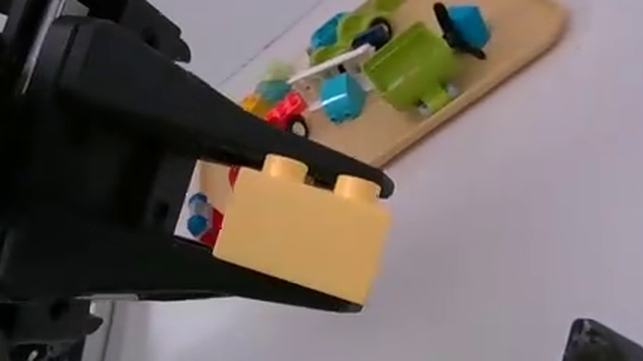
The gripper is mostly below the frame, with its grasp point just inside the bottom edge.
The gap from the gripper tips to the small yellow plastic block at pixel (303, 234) is around 3.0 centimeters.
